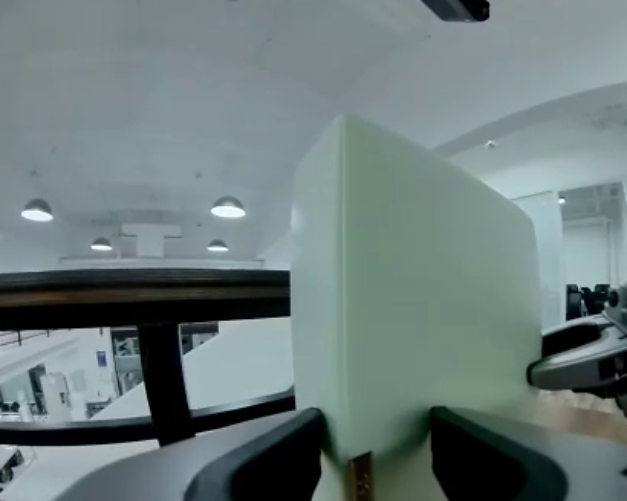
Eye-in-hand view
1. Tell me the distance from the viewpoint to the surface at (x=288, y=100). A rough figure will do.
Maybe 304cm.
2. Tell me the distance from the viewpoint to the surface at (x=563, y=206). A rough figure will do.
Maybe 324cm.
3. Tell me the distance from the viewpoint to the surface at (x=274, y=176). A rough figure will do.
Maybe 474cm.
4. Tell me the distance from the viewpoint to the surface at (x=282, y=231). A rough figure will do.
Maybe 523cm.
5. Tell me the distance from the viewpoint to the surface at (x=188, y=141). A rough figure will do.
Maybe 368cm.
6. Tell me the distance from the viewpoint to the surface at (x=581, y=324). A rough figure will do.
Maybe 13cm.
